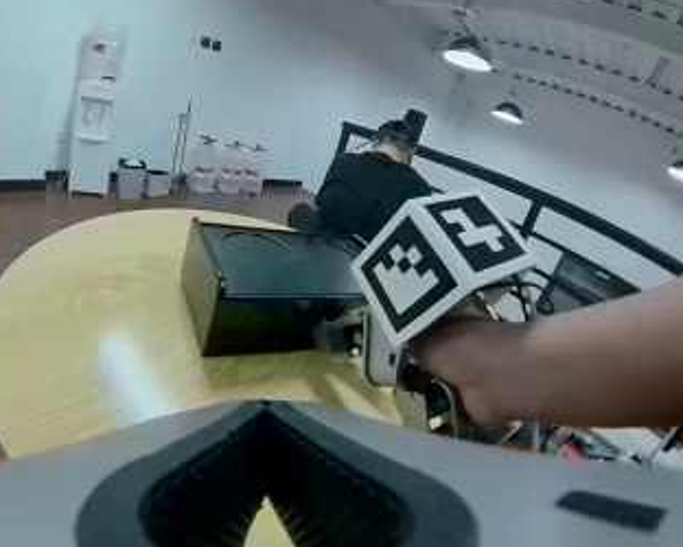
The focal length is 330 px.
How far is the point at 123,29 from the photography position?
1582mm

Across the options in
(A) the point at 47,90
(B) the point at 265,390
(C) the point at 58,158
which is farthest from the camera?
(C) the point at 58,158

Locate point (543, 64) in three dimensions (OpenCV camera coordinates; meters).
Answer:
(3.007, -2.812, 3.995)

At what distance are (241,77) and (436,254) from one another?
323.3 cm

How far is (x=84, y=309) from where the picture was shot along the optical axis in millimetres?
271

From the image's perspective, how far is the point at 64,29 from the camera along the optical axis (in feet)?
4.568

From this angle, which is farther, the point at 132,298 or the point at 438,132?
the point at 438,132

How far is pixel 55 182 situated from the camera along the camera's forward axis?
1871mm

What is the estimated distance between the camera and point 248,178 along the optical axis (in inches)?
124.19

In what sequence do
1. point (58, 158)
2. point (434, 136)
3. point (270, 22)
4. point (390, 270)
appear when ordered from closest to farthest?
point (390, 270)
point (58, 158)
point (270, 22)
point (434, 136)

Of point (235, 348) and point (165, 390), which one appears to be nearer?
point (165, 390)

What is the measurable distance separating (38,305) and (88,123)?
2.299 meters

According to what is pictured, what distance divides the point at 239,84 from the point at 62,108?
63.60 inches

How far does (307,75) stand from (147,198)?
7.202 feet

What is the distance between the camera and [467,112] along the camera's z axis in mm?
5432

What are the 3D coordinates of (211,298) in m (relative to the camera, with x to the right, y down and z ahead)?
(-0.112, 0.024, 0.273)

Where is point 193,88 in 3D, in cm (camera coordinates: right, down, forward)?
(-122.6, -161.2, 239.7)

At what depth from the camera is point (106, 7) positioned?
1524 mm

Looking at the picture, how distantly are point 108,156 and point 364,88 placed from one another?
127.03 inches

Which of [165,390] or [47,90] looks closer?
[165,390]

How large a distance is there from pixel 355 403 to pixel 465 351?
13.3 cm

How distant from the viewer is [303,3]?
8.902 ft

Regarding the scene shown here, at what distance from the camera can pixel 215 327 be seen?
0.276 meters
